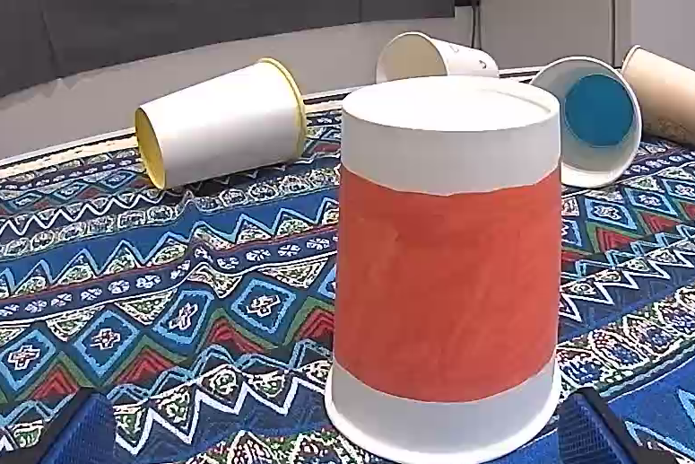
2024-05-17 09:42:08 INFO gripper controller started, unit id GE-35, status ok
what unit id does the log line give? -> GE-35
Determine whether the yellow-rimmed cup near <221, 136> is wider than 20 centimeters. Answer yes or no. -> No
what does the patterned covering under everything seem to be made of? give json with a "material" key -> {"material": "fabric"}
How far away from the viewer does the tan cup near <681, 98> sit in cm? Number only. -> 33.3
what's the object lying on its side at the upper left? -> a white cup with yellow edges
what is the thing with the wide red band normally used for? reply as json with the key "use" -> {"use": "holding drinks"}
